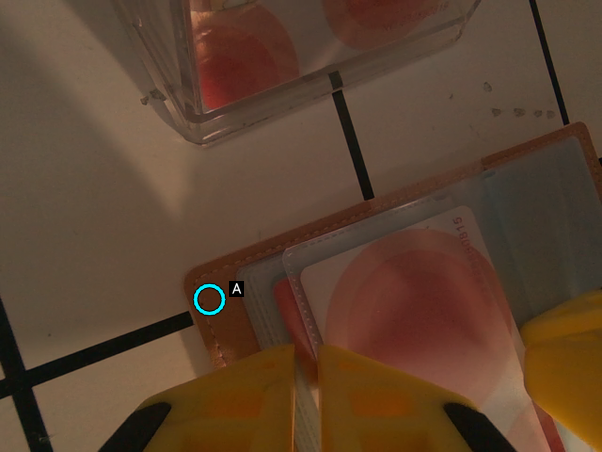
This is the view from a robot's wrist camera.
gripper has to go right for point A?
no
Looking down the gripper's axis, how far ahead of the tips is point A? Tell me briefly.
About 0.8 cm along the axis.
